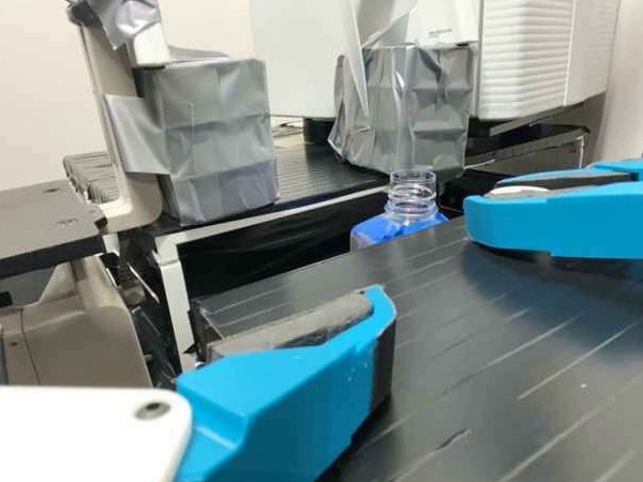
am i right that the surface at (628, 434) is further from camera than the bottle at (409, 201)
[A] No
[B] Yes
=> [A] No
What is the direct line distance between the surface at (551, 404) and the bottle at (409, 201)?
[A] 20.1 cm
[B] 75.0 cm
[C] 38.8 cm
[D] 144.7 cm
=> [A] 20.1 cm
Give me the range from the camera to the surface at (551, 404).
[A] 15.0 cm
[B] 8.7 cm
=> [A] 15.0 cm
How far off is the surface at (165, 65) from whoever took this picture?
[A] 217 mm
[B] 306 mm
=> [B] 306 mm
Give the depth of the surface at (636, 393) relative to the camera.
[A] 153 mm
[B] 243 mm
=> [A] 153 mm
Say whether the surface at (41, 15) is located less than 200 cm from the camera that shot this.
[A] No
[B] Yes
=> [B] Yes
